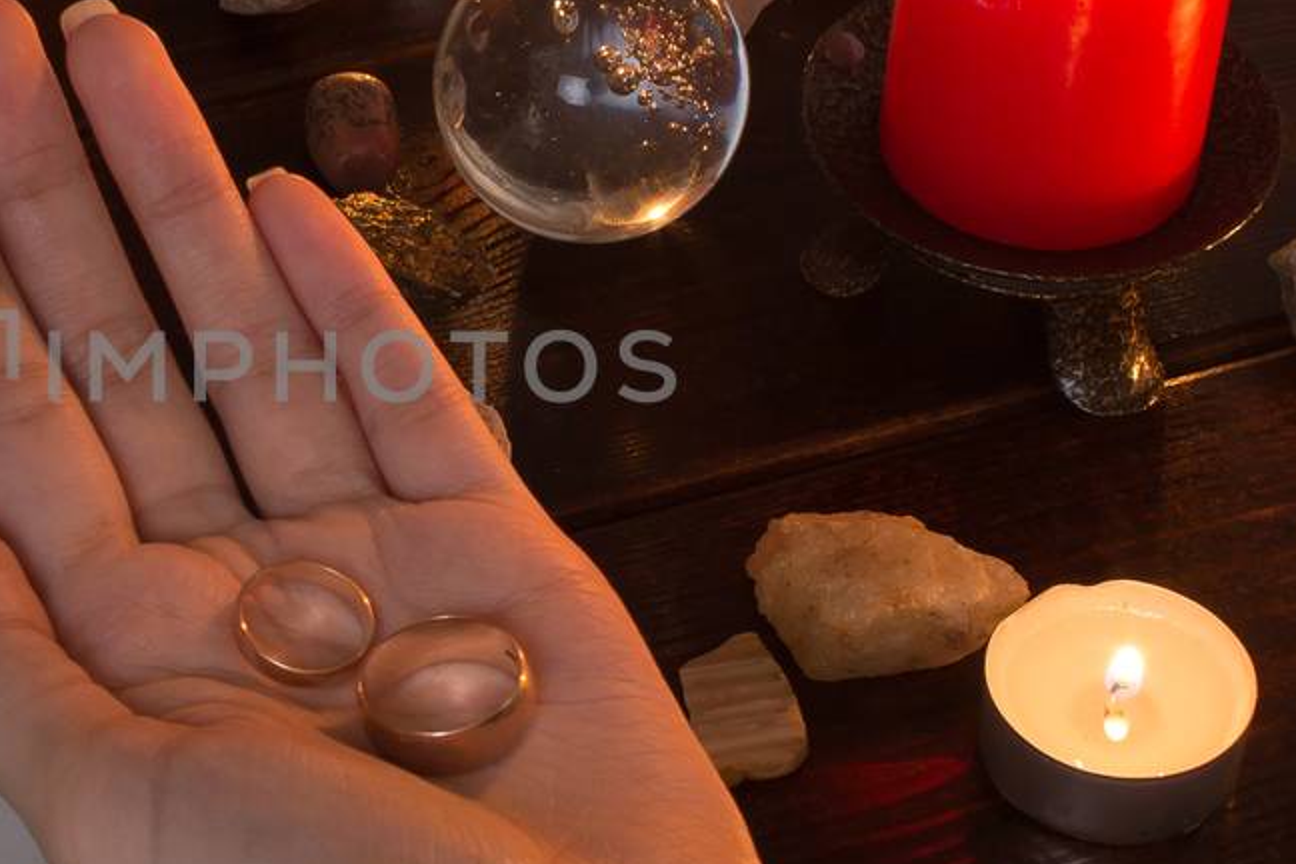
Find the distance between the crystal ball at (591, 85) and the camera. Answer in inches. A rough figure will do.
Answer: 23
